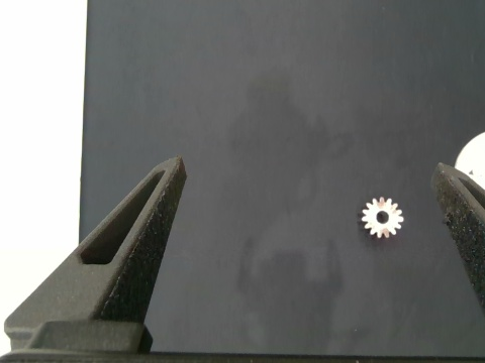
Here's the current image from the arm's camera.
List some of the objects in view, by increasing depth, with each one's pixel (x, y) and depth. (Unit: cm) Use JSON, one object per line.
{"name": "black plastic part", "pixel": [111, 275], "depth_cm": 7.3}
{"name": "small metal gear", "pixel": [382, 216], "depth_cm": 42.8}

